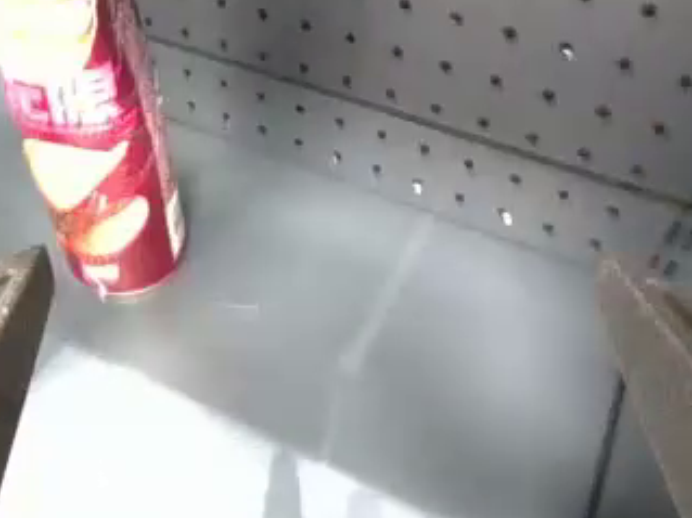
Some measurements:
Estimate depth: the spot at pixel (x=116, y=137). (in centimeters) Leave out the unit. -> 29.2
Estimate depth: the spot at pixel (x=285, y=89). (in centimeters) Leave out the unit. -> 40.6
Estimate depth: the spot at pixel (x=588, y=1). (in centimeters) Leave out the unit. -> 30.4
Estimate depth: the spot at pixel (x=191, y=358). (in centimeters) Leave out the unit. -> 35.4
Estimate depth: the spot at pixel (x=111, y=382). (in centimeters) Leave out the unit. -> 34.2
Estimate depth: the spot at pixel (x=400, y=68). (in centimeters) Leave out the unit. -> 36.2
